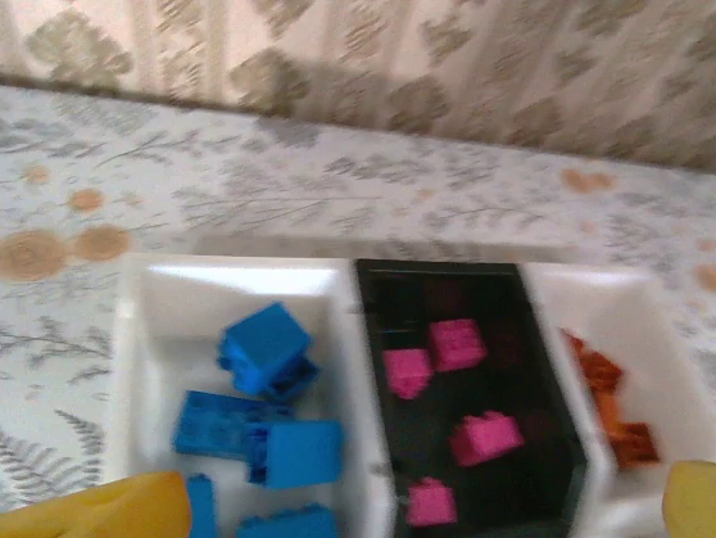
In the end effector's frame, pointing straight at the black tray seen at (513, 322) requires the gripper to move down.
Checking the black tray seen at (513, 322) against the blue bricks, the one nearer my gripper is the blue bricks.
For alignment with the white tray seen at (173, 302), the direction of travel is left.
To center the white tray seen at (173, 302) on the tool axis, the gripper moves 0.14 meters to the left and 0.05 meters down.
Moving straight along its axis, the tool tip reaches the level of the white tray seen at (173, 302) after 0.19 meters.
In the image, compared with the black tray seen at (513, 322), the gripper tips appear lower.
